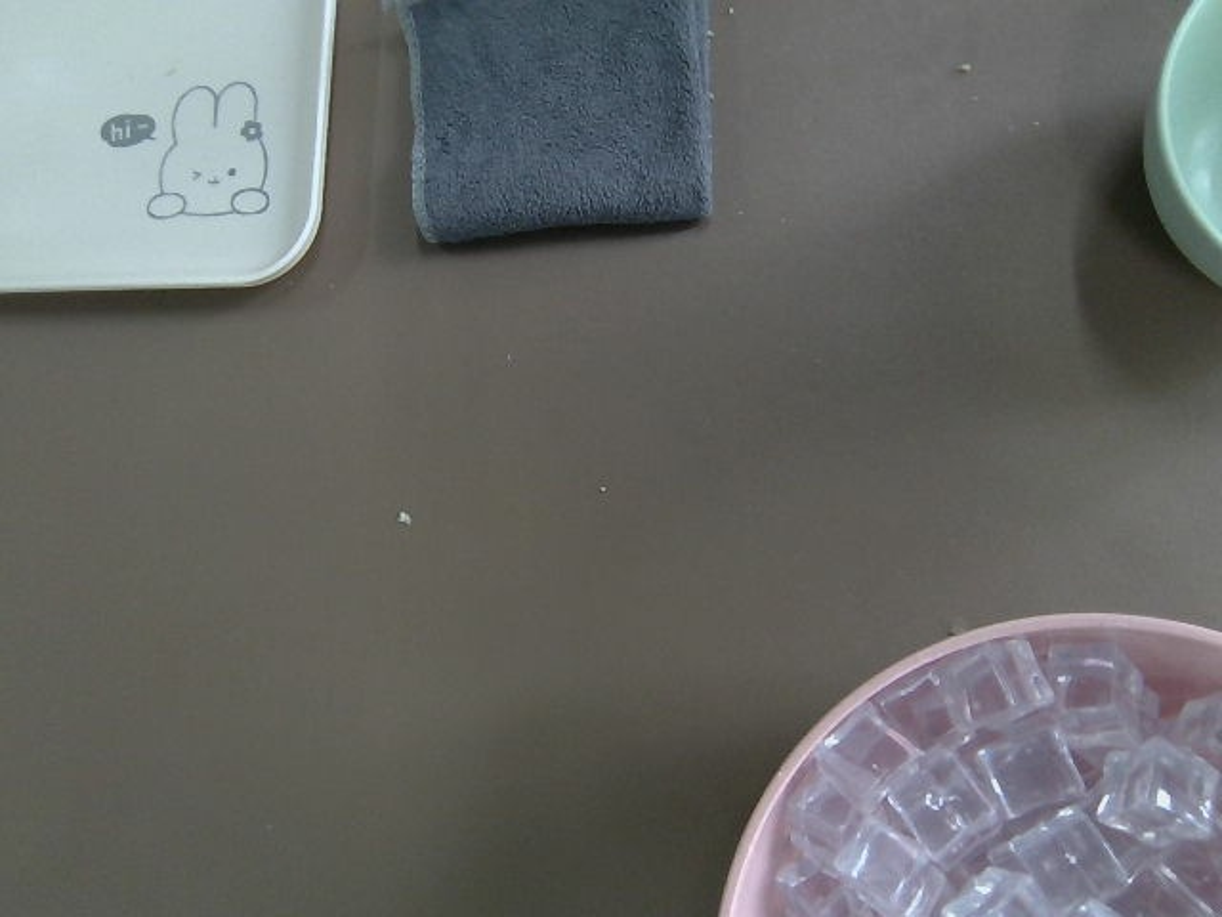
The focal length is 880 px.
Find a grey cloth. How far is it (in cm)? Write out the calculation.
Pixel: (562, 109)
Edges: (417, 121), (709, 112)
Span in pixels = sqrt((709 - 417)**2 + (121 - 112)**2) = 292 px
True span ~ 12.3 cm
Distance from the camera = focal length * true span / span in pixels = 880 * 12.3 / 292 = 37.1 cm
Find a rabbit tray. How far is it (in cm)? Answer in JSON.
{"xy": [163, 123], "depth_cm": 40.7}
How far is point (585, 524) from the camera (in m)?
0.353
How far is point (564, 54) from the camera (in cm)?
36.8
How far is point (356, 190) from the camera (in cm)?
38.8
